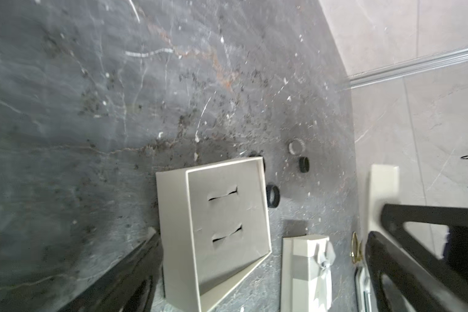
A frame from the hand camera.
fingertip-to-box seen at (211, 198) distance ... 5 centimetres
